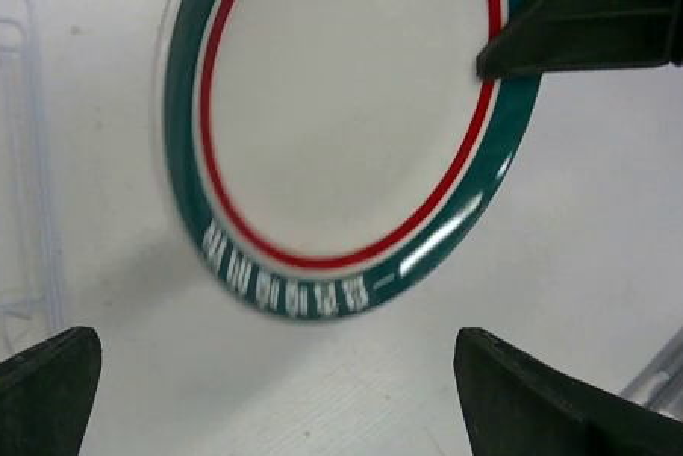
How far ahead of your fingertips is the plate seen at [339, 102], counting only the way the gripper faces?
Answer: 13.7 centimetres
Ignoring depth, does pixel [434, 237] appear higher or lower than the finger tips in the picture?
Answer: Higher
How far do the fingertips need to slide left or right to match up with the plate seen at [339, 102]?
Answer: Right 2.4 centimetres
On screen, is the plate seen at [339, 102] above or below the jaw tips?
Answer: Above
